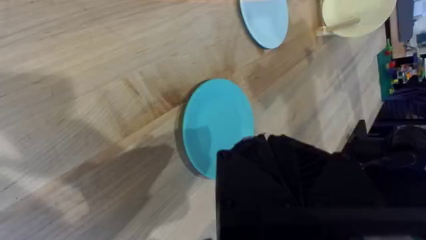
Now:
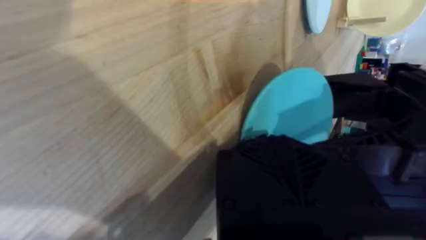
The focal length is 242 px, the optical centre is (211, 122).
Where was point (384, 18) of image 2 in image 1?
[358, 19]
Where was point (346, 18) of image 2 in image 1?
[323, 26]
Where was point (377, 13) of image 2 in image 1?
[353, 15]
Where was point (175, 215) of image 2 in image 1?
[124, 189]
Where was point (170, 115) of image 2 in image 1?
[107, 120]
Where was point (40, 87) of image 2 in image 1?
[17, 108]
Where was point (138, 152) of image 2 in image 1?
[83, 143]
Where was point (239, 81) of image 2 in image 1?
[175, 95]
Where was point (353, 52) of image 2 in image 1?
[366, 53]
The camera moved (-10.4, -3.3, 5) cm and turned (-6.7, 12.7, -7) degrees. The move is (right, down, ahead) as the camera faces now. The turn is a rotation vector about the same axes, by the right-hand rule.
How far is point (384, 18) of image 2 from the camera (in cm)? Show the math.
In image 1: (358, 19)
Lens distortion: small
With the camera's turn undone = (358, 19) rotated by (6.7, -12.7, 7) degrees = (310, 12)
Shift in x = 310 - 384 = -74 px
Pixels from centre = 310 - 211 = 99 px
Depth = (focal length · move right - pixels from centre · move ahead) / shift = (242 · (-10.4) - 99 · 5) / (-74) = (-2516.8 - 495) / (-74) = -3011.8 / (-74) = 40.7 cm
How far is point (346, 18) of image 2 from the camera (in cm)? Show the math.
In image 1: (323, 26)
Lens distortion: small
With the camera's turn undone = (323, 26) rotated by (6.7, -12.7, 7) degrees = (279, 12)
Shift in x = 279 - 346 = -67 px
Pixels from centre = 279 - 211 = 68 px
Depth = (focal length · move right - pixels from centre · move ahead) / shift = (242 · (-10.4) - 68 · 5) / (-67) = (-2516.8 - 340) / (-67) = -2856.8 / (-67) = 42.6 cm
